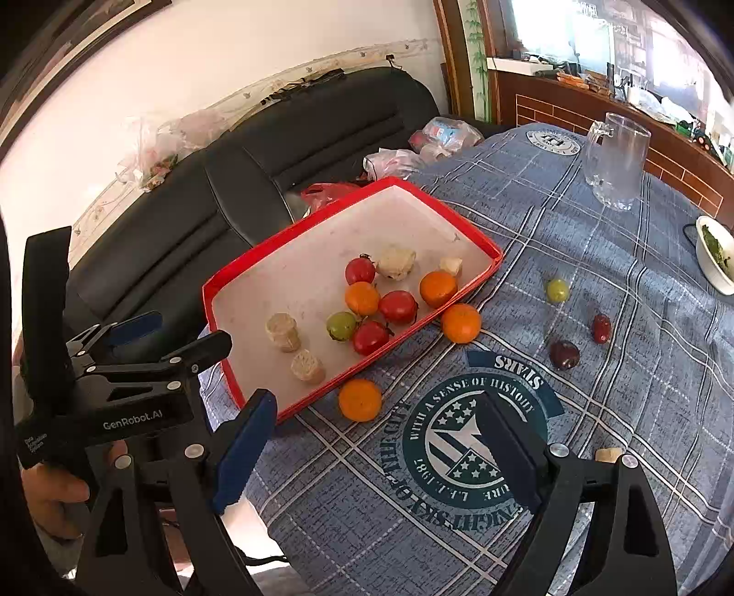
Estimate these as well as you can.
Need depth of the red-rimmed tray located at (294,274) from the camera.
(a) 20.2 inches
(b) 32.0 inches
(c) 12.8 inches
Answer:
(c)
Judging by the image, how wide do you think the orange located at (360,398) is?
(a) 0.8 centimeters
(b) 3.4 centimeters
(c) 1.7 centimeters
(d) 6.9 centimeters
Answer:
(b)
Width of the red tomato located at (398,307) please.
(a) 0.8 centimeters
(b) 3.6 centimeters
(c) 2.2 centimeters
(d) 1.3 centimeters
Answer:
(b)
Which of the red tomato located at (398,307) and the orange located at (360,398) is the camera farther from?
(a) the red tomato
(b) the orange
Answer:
(a)
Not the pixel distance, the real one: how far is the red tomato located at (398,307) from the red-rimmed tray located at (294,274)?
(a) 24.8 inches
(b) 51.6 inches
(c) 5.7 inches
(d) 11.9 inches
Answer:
(c)
